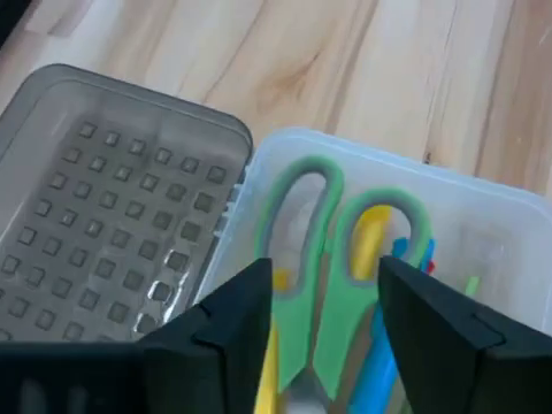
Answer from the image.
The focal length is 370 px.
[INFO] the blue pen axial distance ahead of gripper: 2.3 cm
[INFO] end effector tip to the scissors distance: 4.9 cm
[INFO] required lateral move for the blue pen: right
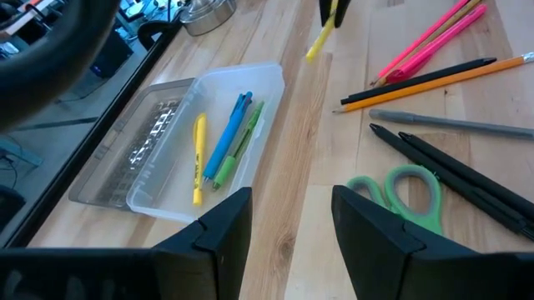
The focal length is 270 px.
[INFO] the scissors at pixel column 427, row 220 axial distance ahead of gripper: 7.3 cm
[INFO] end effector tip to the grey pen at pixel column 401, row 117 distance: 19.6 cm
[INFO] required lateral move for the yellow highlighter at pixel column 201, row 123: left
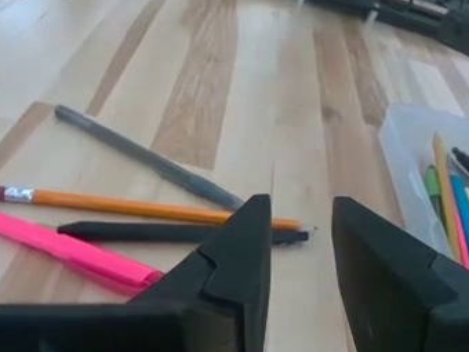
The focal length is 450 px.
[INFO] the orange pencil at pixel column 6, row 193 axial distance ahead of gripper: 12.0 cm
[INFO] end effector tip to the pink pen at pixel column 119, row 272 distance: 14.8 cm
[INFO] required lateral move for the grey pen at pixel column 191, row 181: left
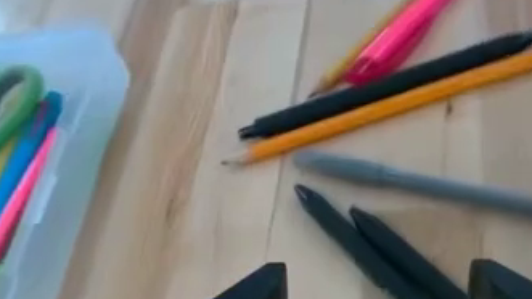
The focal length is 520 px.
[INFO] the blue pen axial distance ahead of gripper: 17.2 cm
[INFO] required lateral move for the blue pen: left
